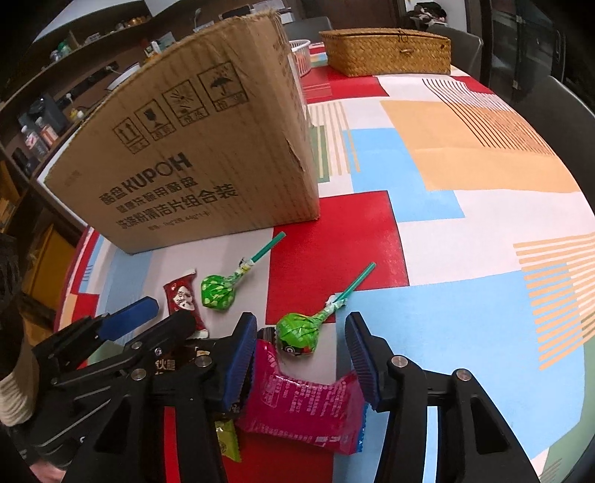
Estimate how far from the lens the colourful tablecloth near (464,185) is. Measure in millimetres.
Looks like 159 millimetres.
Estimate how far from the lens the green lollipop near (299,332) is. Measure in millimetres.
Looks like 116 millimetres.
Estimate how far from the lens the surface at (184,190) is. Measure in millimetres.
Looks like 137 millimetres.
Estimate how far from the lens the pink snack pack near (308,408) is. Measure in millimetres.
Looks like 89 millimetres.
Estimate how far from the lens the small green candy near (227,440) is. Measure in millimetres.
Looks like 103 millimetres.
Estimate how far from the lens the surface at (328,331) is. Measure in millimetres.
Looks like 135 millimetres.
